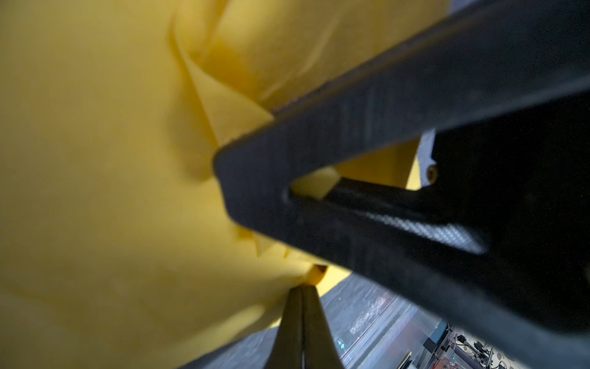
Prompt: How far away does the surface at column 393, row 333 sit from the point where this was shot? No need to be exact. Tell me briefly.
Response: Maybe 27 cm.

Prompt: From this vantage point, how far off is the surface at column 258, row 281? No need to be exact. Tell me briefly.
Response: About 8 cm from the camera.

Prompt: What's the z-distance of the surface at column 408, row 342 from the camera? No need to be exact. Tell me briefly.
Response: 39 cm, roughly.

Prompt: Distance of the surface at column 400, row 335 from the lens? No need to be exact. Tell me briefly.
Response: It's roughly 31 cm from the lens.

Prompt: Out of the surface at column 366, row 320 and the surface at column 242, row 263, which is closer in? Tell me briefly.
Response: The surface at column 242, row 263, by the look of it.

